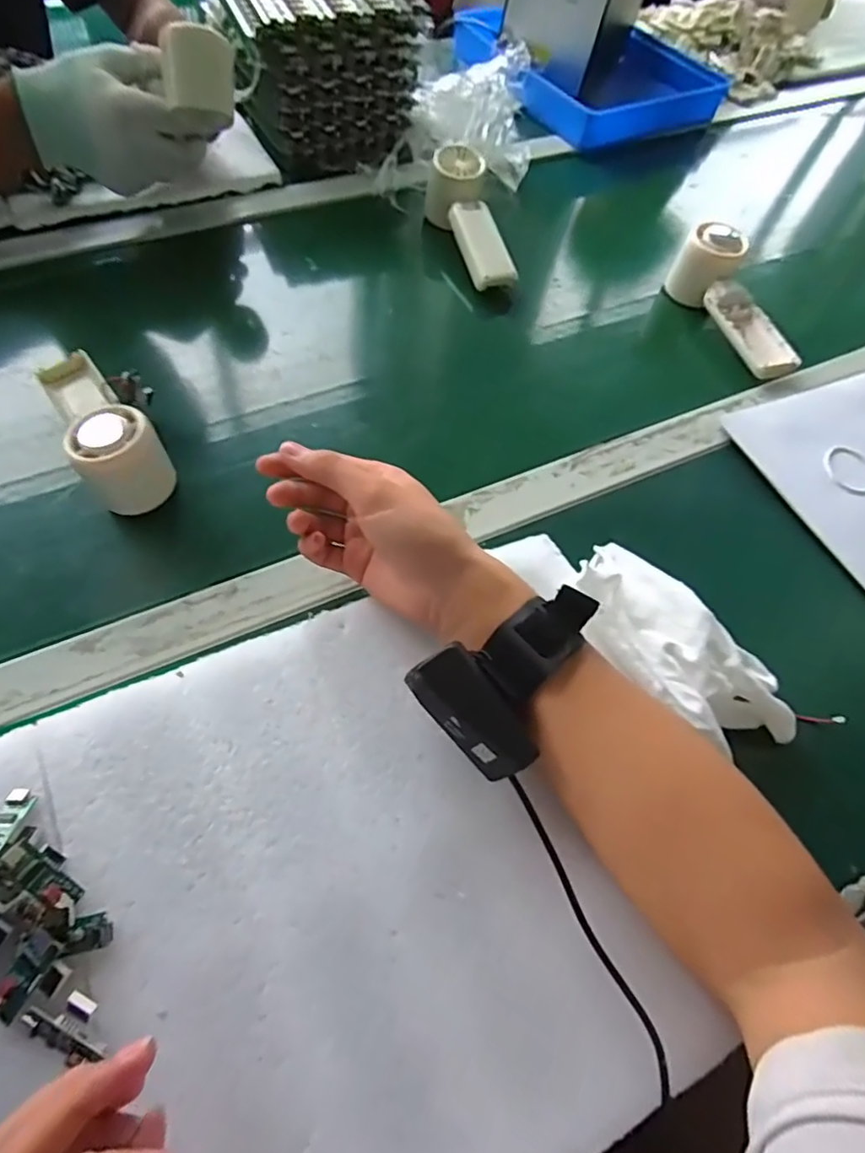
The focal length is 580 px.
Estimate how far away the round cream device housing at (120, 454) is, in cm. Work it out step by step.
Edges: (94, 411), (147, 513)
Real size: about 8.0 cm
Apparent size = sqrt((147 - 94)^2 + (513 - 411)^2) = 115 px
Depth = focal length * real size / apparent size = 580 * 8.0 / 115 = 40.3 cm
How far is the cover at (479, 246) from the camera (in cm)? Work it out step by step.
Edges: (464, 202), (498, 288)
Real size: about 9.1 cm
Apparent size = sqrt((498 - 464)^2 + (288 - 202)^2) = 92 px
Depth = focal length * real size / apparent size = 580 * 9.1 / 92 = 57.4 cm
